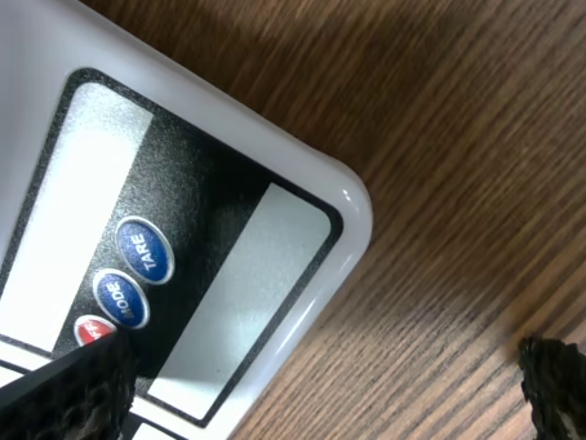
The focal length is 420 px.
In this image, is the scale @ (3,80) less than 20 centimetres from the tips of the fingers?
Yep

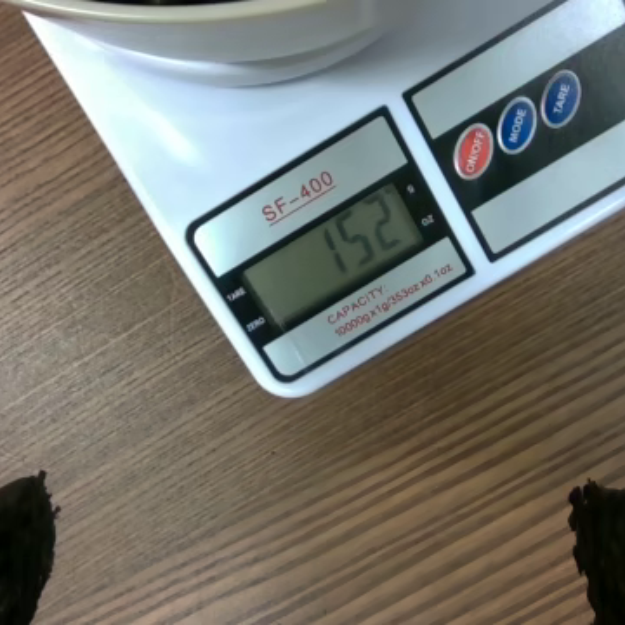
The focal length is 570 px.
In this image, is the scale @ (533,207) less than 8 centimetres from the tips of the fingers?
Nope

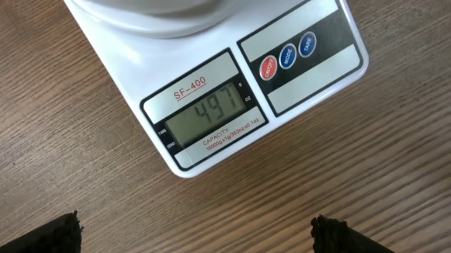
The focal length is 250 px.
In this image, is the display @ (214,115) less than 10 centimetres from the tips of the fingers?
Yep

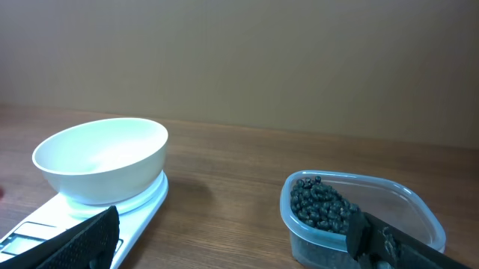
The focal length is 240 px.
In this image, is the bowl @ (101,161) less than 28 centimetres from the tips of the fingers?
Nope

